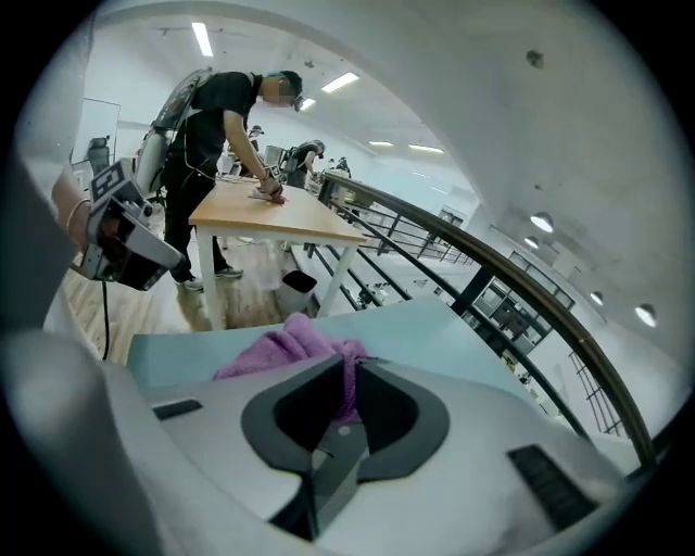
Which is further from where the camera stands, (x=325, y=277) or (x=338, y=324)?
(x=325, y=277)

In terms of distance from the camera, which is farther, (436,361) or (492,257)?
(492,257)

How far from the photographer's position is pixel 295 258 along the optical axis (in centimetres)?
172.6

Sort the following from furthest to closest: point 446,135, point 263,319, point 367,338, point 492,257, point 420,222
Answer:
point 446,135
point 263,319
point 420,222
point 492,257
point 367,338

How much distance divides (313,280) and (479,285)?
3.433 feet

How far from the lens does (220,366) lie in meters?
0.159

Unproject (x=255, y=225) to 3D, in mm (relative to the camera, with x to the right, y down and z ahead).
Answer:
(-347, -176, 549)

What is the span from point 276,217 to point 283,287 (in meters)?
0.567

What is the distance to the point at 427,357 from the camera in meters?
0.308

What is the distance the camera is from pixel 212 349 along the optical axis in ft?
0.559

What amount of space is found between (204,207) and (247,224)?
8.30 inches

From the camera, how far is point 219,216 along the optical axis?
483 millimetres

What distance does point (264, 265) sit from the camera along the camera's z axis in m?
1.543

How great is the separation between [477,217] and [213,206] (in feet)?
18.806

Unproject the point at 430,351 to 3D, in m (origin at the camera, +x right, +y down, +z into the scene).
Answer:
(0.185, 0.179, 0.329)

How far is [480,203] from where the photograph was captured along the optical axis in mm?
3617

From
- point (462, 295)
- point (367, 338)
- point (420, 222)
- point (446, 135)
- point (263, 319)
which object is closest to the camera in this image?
point (367, 338)

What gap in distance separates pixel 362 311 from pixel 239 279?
1.343 m

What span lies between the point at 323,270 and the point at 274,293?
0.563m

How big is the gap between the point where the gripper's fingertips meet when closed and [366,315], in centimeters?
25.5

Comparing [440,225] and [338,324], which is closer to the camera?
[338,324]

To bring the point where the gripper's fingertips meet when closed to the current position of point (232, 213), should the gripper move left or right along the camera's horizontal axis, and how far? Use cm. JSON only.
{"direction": "left", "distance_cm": 44.9}

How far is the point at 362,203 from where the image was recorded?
2.057m

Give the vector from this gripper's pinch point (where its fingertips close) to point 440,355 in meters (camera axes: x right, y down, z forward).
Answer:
(0.218, 0.140, 0.220)

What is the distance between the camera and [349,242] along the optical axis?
853 mm

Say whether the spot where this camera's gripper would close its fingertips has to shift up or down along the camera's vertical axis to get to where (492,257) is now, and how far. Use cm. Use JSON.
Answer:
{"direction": "up", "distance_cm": 10.6}

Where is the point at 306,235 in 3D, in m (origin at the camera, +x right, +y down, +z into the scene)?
(-0.184, -0.163, 0.692)
